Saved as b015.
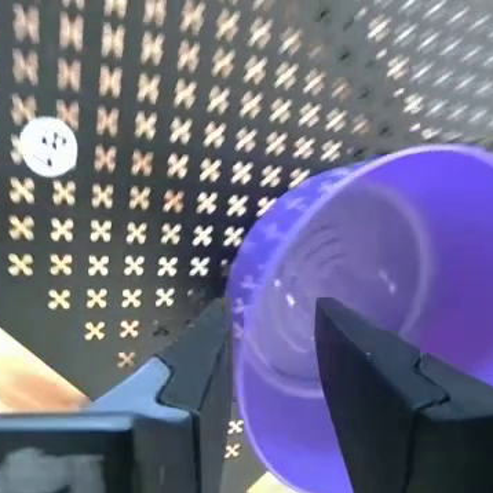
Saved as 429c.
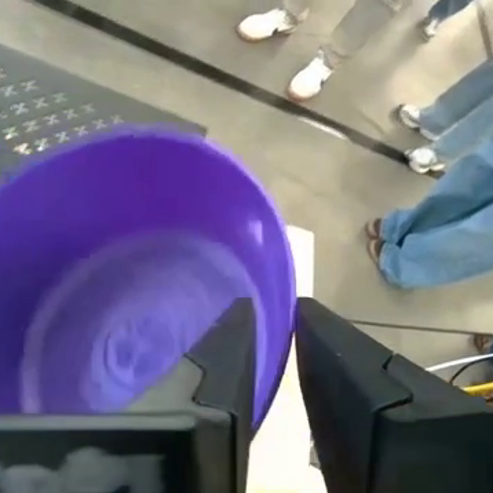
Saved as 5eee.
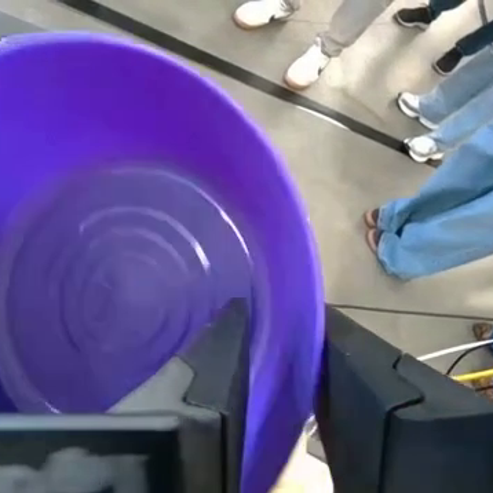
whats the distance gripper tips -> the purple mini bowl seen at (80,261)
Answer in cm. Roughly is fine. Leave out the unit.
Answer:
7
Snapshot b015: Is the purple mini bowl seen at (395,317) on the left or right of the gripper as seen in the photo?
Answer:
right
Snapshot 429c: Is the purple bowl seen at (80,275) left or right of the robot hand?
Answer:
left
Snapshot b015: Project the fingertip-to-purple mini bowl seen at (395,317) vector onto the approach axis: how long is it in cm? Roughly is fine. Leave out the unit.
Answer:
8
